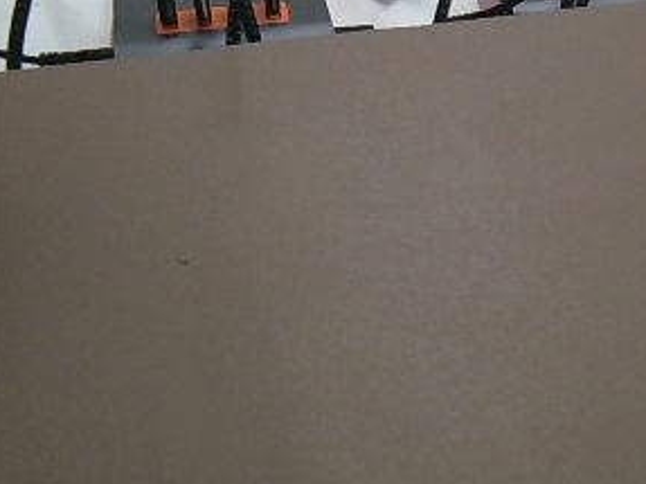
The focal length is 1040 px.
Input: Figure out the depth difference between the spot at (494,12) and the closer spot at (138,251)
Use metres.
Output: 0.135 m
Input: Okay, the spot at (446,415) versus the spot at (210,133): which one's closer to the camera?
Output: the spot at (446,415)
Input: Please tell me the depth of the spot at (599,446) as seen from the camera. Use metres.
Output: 0.295 m
